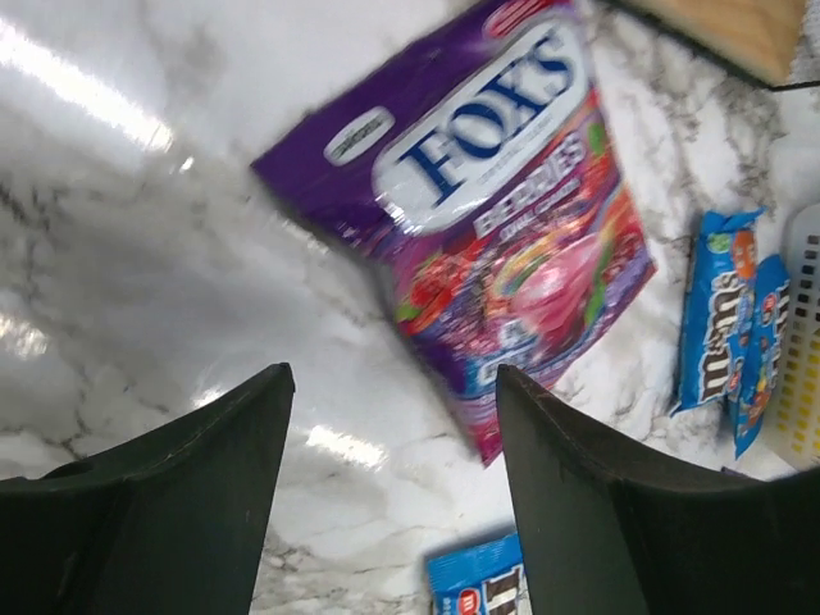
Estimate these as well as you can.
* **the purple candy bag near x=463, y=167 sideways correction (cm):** right: 2.2
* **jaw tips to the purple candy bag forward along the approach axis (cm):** 5.9
